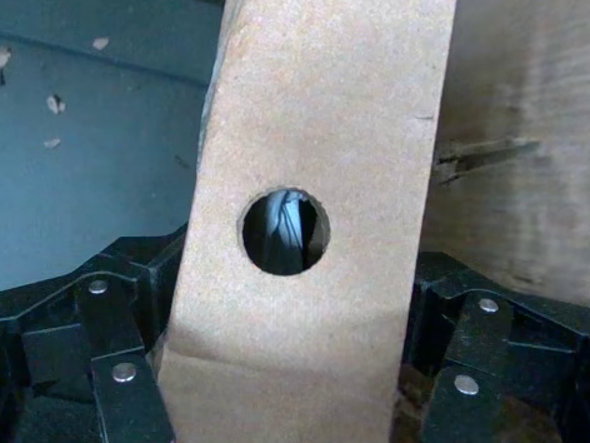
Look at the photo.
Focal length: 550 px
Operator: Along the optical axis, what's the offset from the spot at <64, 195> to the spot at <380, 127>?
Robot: -152 millimeters.
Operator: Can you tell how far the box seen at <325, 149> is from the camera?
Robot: 119 millimeters.
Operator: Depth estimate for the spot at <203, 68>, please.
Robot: 270 millimeters.
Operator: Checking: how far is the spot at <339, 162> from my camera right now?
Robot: 119 millimeters.
